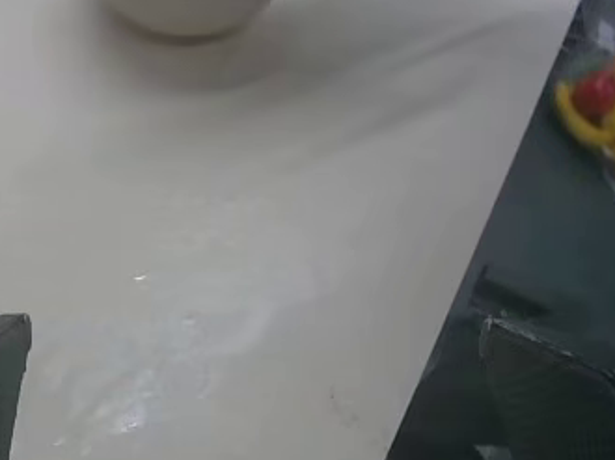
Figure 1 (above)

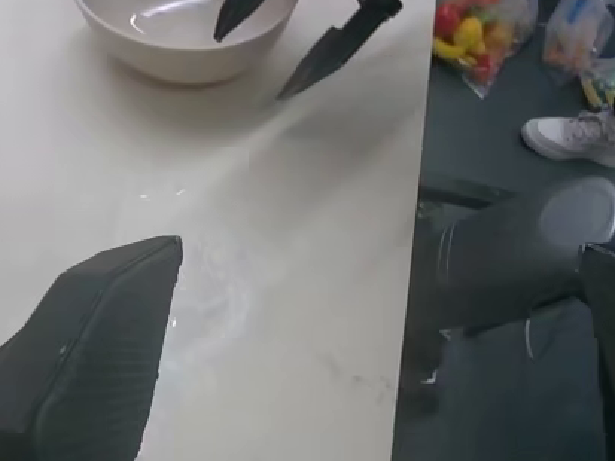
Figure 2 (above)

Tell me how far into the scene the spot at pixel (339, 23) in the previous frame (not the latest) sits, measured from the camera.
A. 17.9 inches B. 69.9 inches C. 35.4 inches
A
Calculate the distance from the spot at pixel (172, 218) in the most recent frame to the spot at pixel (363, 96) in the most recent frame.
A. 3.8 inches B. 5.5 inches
B
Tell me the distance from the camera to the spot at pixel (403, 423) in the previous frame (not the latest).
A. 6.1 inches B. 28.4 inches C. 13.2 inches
C
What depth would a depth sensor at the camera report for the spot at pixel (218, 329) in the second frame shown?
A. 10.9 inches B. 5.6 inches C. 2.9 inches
A
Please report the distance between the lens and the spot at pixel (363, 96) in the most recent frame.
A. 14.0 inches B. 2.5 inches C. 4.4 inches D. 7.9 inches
A
